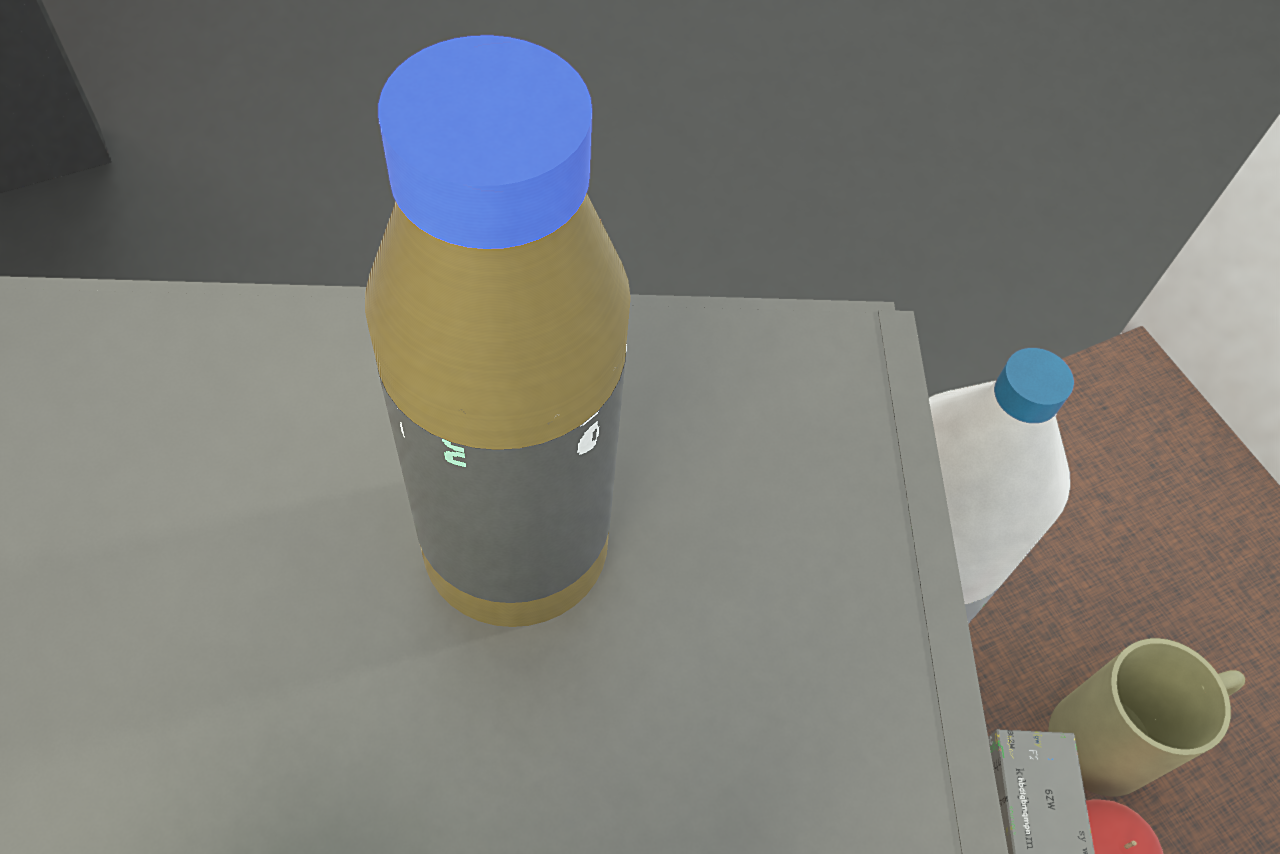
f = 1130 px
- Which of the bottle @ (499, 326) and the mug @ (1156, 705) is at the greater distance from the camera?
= mug
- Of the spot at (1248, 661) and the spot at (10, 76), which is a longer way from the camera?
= spot at (10, 76)
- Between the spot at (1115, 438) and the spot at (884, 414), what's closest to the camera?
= spot at (884, 414)
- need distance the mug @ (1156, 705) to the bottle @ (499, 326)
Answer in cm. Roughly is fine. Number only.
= 67
